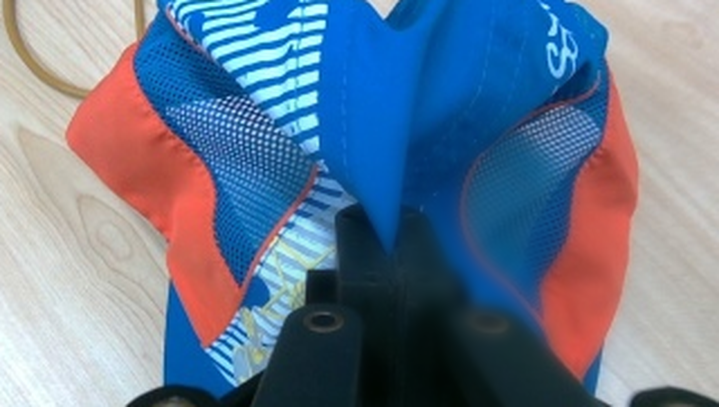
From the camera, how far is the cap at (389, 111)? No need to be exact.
About 99 mm.

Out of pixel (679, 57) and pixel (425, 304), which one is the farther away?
Pixel (679, 57) is the more distant one.

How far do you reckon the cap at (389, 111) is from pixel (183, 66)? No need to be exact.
About 55 mm.

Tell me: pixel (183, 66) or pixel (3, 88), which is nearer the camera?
It looks like pixel (183, 66) is nearer.

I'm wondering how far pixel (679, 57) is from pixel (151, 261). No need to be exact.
About 285 mm apart.

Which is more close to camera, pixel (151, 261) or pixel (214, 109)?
Pixel (214, 109), it seems.

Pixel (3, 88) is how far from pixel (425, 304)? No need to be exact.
Best guess: 292 mm.

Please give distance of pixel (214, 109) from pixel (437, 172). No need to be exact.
Estimated: 58 mm.

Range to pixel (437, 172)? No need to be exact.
Maybe 125 mm.

